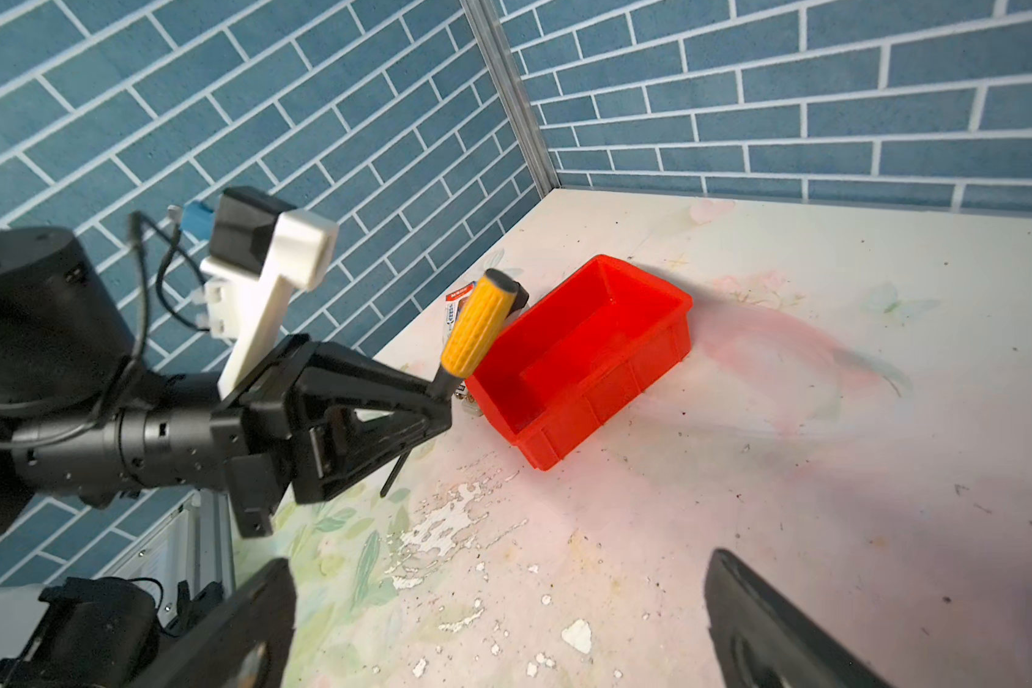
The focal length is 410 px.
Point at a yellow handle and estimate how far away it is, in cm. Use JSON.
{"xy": [489, 304], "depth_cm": 20.8}
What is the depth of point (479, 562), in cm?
34.9
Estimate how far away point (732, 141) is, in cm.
50.3
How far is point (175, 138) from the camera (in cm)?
49.7
